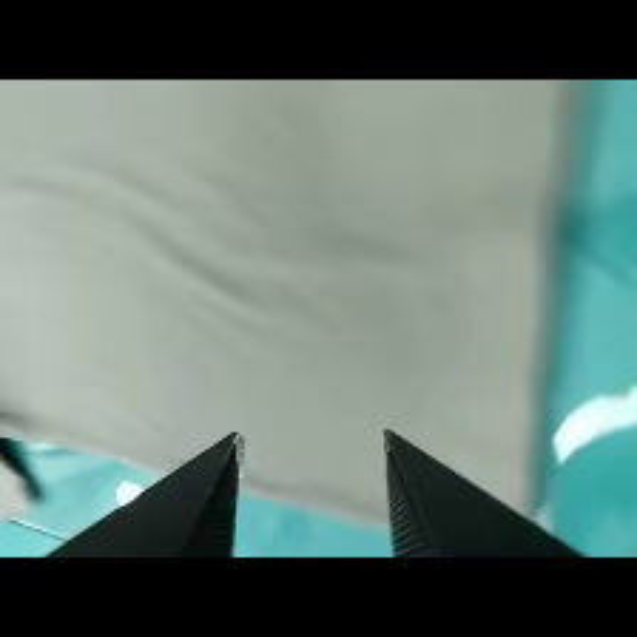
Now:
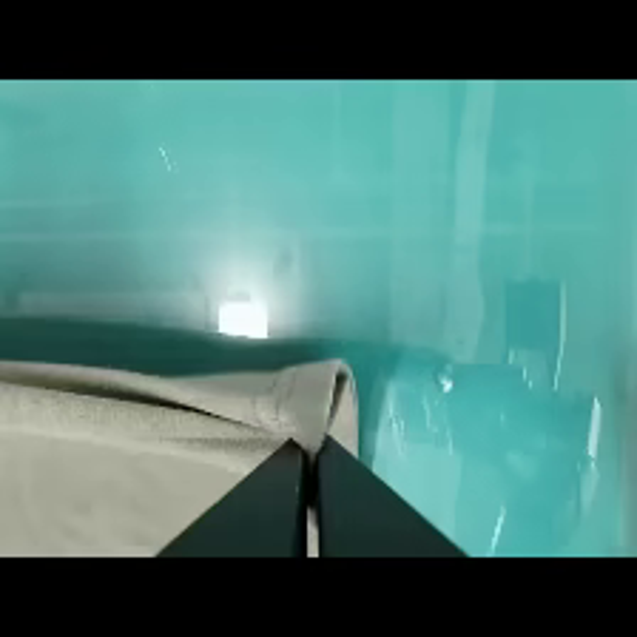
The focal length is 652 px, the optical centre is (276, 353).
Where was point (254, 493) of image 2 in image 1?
on the gripper
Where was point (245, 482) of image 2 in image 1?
on the gripper
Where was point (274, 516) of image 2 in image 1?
on the gripper
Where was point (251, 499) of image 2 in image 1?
on the gripper
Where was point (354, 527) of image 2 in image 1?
on the gripper
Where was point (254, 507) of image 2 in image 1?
on the gripper
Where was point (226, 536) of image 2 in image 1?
on the gripper
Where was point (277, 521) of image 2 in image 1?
on the gripper
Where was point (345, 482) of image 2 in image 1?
on the gripper
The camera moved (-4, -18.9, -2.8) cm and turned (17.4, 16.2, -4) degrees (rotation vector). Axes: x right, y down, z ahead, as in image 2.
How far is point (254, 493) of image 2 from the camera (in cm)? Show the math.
In image 1: it moves with the camera, so can't triangulate
Depth ≈ 12.7 cm
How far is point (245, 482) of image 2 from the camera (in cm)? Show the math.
In image 1: it moves with the camera, so can't triangulate
Depth ≈ 13.3 cm
